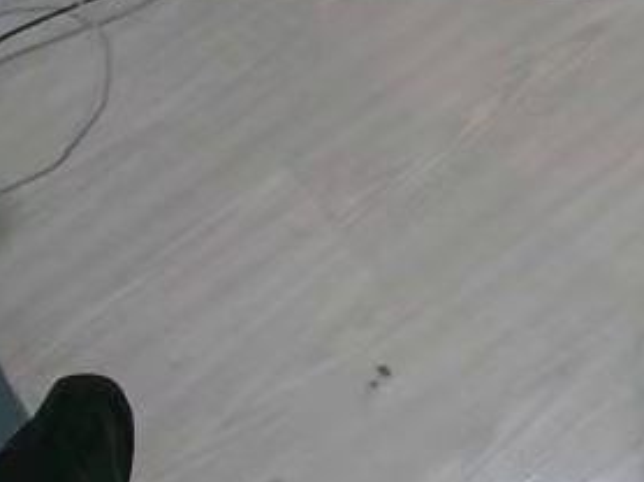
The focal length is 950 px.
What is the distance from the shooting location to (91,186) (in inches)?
34.72

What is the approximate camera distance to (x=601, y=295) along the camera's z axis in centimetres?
75.4

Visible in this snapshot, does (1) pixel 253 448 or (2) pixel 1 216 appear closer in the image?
(1) pixel 253 448

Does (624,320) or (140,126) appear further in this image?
(140,126)

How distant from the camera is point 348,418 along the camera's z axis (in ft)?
2.471

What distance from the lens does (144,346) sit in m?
0.810

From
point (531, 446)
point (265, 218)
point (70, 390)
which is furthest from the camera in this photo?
point (265, 218)

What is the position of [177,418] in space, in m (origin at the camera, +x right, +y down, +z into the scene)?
(-0.122, 0.149, 0.780)

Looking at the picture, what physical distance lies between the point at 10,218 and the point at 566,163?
1.681 feet

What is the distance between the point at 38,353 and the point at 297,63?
359mm

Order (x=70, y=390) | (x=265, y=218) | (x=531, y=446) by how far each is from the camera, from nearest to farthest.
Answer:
1. (x=70, y=390)
2. (x=531, y=446)
3. (x=265, y=218)

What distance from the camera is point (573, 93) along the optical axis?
830mm

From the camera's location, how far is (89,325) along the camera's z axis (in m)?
0.828

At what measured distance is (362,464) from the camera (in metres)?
0.736

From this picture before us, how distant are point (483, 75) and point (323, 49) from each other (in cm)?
15.4

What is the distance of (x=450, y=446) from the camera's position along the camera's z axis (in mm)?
730

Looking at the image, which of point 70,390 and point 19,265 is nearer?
point 70,390

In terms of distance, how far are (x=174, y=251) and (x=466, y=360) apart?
0.277 metres

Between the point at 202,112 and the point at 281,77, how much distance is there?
82 millimetres

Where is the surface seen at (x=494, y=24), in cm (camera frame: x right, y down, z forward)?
(16.0, -20.1, 87.3)

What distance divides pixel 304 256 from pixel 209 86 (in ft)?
0.669

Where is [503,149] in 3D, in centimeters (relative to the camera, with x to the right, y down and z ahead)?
(15.9, -8.0, 82.1)

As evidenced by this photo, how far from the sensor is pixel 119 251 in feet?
2.788
